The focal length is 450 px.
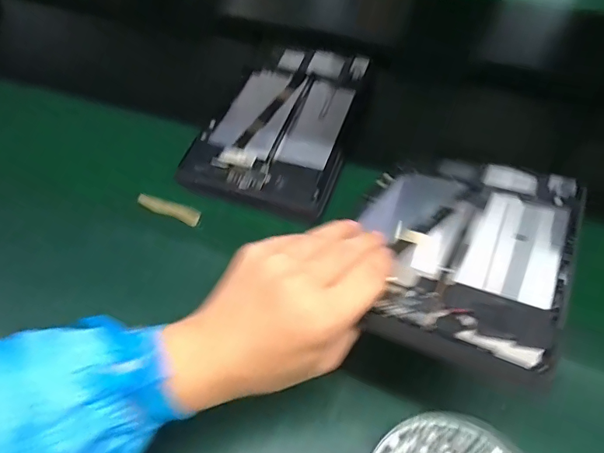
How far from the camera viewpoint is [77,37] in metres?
0.990

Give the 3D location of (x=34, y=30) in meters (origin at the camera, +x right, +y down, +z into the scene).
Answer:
(-0.577, -0.423, 0.962)

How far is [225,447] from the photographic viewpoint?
0.316 metres

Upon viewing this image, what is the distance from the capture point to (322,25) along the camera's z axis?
108.1 centimetres

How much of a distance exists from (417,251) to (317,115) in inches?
10.22

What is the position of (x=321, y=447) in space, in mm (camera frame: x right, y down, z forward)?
(14, 157, 322)

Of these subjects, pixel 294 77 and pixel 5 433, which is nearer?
pixel 5 433

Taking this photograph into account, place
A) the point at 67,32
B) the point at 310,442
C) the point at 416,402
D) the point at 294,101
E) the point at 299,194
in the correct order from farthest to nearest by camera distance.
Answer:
the point at 67,32 → the point at 294,101 → the point at 299,194 → the point at 416,402 → the point at 310,442

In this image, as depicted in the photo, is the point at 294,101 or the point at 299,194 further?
the point at 294,101

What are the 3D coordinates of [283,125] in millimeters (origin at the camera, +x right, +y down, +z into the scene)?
(-20, -110, 487)

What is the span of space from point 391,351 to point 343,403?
0.057m

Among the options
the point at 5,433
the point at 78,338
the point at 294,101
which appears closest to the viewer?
the point at 5,433

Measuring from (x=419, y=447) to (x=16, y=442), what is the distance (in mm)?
239

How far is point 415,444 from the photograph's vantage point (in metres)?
0.308

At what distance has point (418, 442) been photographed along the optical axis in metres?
0.308

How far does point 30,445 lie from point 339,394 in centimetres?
20.3

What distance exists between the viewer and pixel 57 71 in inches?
38.50

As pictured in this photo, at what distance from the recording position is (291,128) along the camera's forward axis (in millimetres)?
488

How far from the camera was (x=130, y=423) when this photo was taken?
9.37 inches

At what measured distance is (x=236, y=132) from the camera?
1.607ft

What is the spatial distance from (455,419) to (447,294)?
0.121 m

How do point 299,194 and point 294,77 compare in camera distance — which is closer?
point 299,194

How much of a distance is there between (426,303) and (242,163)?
265 mm
